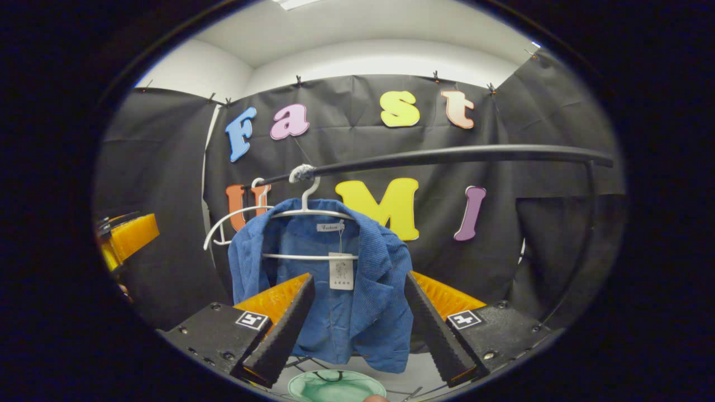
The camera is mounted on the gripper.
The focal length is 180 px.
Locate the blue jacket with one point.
(329, 290)
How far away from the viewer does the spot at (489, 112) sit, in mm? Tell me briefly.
It's about 721 millimetres away.
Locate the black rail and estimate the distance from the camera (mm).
(446, 157), 150 millimetres
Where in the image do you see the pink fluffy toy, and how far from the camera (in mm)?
I don't see any pink fluffy toy in this image.
